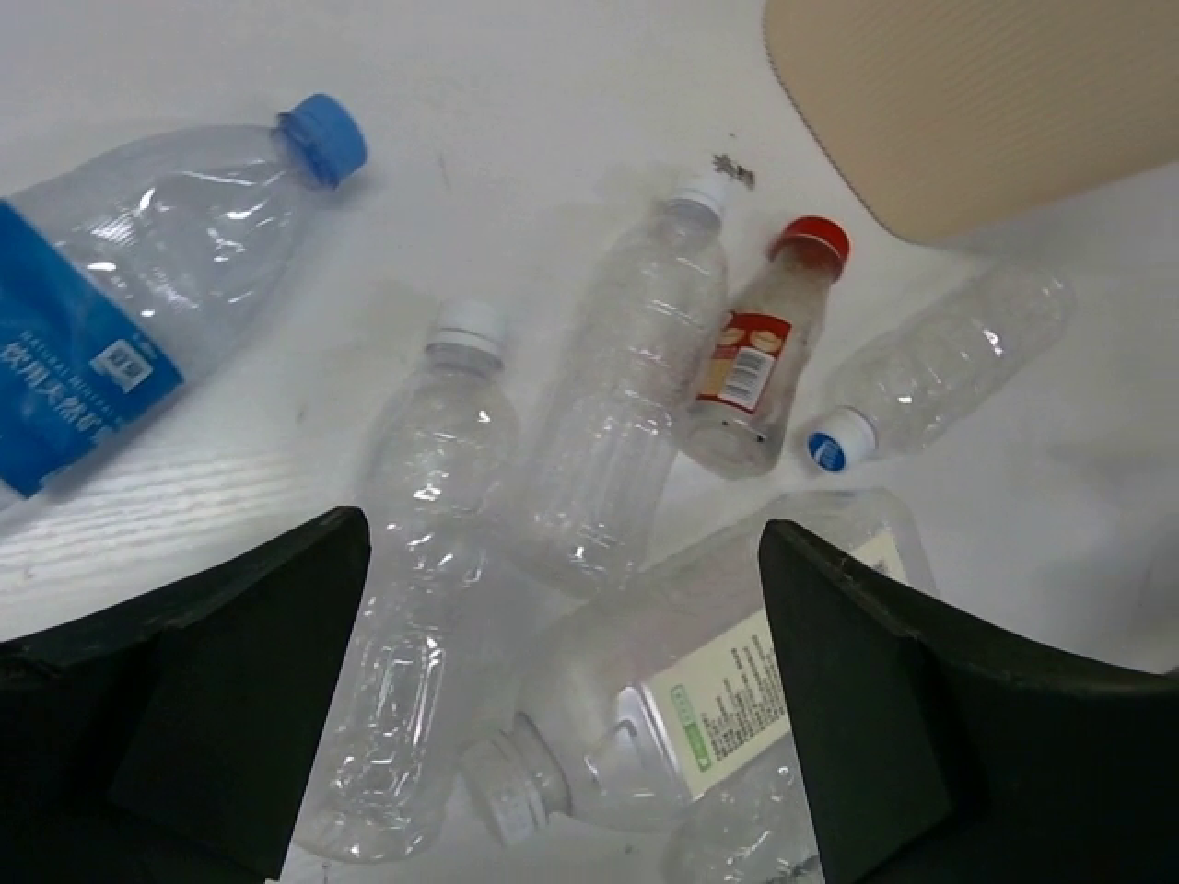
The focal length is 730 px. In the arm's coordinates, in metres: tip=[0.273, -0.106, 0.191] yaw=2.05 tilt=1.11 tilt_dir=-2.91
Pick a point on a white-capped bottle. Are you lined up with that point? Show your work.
White-capped bottle: at (415, 571)
Going straight down, the gripper lands at: (392, 550)
Error right in the picture ≈ 0.010 m
Error up in the picture ≈ -0.009 m
Picture right, in the arm's axes = (cos(yaw), sin(yaw)) = (cos(2.05), sin(2.05)) = (-0.461, 0.887)
Picture up, in the arm's axes = (-sin(yaw), cos(yaw)) = (-0.887, -0.461)
Move = error right × picture right + error up × picture up = 0.010 × (-0.461, 0.887) + (-0.009) × (-0.887, -0.461) = (0.003, 0.013) m
Target = tip + move = (0.273, -0.106) + (0.003, 0.013) = (0.276, -0.093) m
Length of the move = √(0.003² + 0.013²) = 0.013 m
Lined up (within 0.02 m)? 0.013 < 0.02, so yes
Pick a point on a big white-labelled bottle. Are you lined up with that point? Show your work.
Big white-labelled bottle: at (719, 682)
Going straight down, the gripper lands at: (392, 550)
Error right in the picture ≈ 0.113 m
Error up in the picture ≈ -0.051 m
Picture right, in the arm's axes = (cos(yaw), sin(yaw)) = (cos(2.05), sin(2.05)) = (-0.461, 0.887)
Picture up, in the arm's axes = (-sin(yaw), cos(yaw)) = (-0.887, -0.461)
Move = error right × picture right + error up × picture up = 0.113 × (-0.461, 0.887) + (-0.051) × (-0.887, -0.461) = (-0.007, 0.124) m
Target = tip + move = (0.273, -0.106) + (-0.007, 0.124) = (0.266, 0.018) m
Length of the move = √((-0.007)² + 0.124²) = 0.124 m
Lined up (within 0.02 m)? 0.124 ≥ 0.02, so no
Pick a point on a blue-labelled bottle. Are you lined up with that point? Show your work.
Blue-labelled bottle: at (129, 295)
Going straight down, the gripper lands at: (392, 550)
Error right in the picture ≈ -0.101 m
Error up in the picture ≈ 0.085 m
Picture right, in the arm's axes = (cos(yaw), sin(yaw)) = (cos(2.05), sin(2.05)) = (-0.461, 0.887)
Picture up, in the arm's axes = (-sin(yaw), cos(yaw)) = (-0.887, -0.461)
Move = error right × picture right + error up × picture up = -0.101 × (-0.461, 0.887) + 0.085 × (-0.887, -0.461) = (-0.029, -0.129) m
Target = tip + move = (0.273, -0.106) + (-0.029, -0.129) = (0.244, -0.235) m
Length of the move = √((-0.029)² + (-0.129)²) = 0.132 m
Lined up (within 0.02 m)? 0.132 ≥ 0.02, so no
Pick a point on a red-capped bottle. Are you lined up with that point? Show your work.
Red-capped bottle: at (756, 360)
Going straight down, the gripper lands at: (392, 550)
Error right in the picture ≈ 0.156 m
Error up in the picture ≈ 0.092 m
Picture right, in the arm's axes = (cos(yaw), sin(yaw)) = (cos(2.05), sin(2.05)) = (-0.461, 0.887)
Picture up, in the arm's axes = (-sin(yaw), cos(yaw)) = (-0.887, -0.461)
Move = error right × picture right + error up × picture up = 0.156 × (-0.461, 0.887) + 0.092 × (-0.887, -0.461) = (-0.154, 0.096) m
Target = tip + move = (0.273, -0.106) + (-0.154, 0.096) = (0.119, -0.010) m
Length of the move = √((-0.154)² + 0.096²) = 0.181 m
Lined up (within 0.02 m)? 0.181 ≥ 0.02, so no
